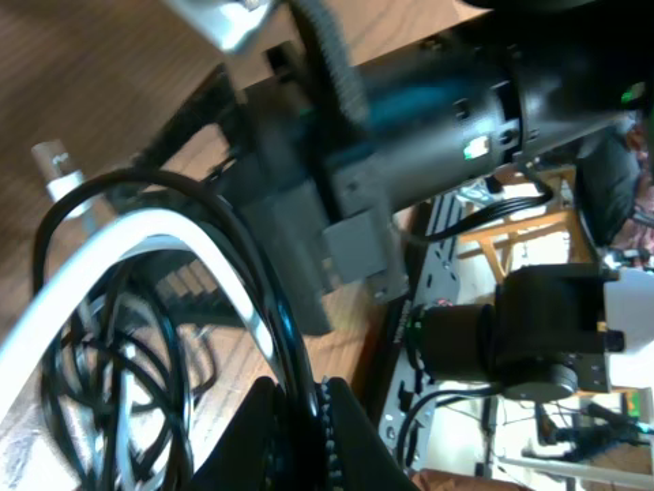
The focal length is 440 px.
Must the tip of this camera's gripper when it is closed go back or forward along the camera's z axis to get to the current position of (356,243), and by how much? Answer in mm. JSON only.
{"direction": "forward", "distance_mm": 40}

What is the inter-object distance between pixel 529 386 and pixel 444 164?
8.49 inches

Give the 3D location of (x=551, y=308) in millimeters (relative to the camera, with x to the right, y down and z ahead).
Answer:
(147, 42, 298)

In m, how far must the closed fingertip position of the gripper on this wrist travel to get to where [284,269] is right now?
0.05

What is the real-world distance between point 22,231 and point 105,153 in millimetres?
60

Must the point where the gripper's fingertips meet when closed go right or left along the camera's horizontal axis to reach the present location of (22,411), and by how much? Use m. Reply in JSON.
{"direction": "left", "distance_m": 0.125}

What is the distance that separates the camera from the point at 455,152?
153 millimetres

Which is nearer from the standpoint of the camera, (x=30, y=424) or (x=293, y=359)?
(x=293, y=359)

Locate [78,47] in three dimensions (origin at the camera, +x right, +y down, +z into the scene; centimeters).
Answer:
(-13.3, -10.6, 22.8)

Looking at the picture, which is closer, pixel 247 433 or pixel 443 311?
pixel 247 433

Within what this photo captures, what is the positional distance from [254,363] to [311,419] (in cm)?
20.7

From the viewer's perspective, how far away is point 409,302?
394 millimetres

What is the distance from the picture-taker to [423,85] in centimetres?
14.8

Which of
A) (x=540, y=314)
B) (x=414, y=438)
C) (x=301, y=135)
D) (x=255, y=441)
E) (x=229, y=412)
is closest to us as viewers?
(x=255, y=441)

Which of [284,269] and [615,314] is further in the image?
[615,314]

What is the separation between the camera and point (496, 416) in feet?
8.13

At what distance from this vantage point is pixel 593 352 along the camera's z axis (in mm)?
276

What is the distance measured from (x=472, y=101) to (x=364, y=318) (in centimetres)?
25.7

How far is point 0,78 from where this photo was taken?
0.20m

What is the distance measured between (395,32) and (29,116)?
43.1 cm

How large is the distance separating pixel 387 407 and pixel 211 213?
28.3cm

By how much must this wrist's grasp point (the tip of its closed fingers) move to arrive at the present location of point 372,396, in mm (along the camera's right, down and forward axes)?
(42, 84, 255)

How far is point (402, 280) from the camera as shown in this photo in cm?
15.0

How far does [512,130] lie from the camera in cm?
15.6

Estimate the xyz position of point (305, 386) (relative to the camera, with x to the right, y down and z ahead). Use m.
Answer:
(-0.004, 0.028, 0.087)

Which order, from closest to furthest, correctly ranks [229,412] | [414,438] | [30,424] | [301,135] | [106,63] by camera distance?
1. [301,135]
2. [30,424]
3. [106,63]
4. [229,412]
5. [414,438]

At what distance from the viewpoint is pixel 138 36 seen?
0.843 feet
